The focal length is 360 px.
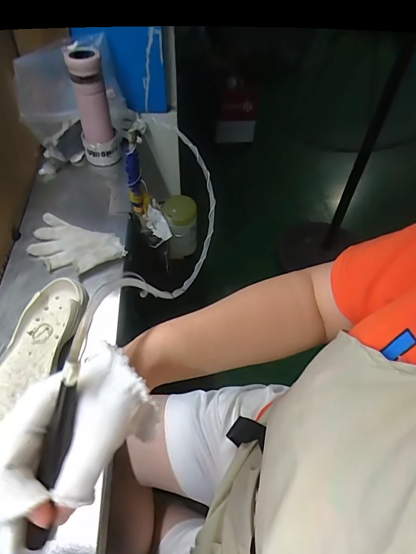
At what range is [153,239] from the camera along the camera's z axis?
82.3cm

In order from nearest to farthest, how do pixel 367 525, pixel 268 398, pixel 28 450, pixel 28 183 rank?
pixel 367 525, pixel 28 450, pixel 268 398, pixel 28 183

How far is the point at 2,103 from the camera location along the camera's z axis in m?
0.652

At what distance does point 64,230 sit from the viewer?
69.2cm

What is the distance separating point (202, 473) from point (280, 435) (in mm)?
306

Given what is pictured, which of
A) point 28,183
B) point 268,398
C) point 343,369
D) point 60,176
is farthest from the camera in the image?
point 60,176

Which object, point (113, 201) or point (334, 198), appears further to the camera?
point (334, 198)

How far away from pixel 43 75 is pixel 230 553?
968 millimetres

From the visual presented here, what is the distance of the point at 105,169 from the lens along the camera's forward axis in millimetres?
870

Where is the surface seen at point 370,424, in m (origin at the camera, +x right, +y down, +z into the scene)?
(0.091, 0.083, 0.201)

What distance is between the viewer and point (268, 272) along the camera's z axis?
1806mm

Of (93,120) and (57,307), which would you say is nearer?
(57,307)

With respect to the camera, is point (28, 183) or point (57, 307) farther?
point (28, 183)

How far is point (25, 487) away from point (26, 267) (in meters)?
0.525

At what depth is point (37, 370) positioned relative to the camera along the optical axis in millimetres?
519

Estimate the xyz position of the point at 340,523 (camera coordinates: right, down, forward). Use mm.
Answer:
(70, 131, 190)

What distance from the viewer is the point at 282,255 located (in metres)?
1.783

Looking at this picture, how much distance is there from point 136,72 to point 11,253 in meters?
0.579

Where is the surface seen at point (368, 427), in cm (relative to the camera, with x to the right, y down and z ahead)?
(9.0, 8.5, 20.1)

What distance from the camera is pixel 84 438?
0.720 ft

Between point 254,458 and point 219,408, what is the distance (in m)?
0.170

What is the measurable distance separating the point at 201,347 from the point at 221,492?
8.71 inches

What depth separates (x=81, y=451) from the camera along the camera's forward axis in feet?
0.710
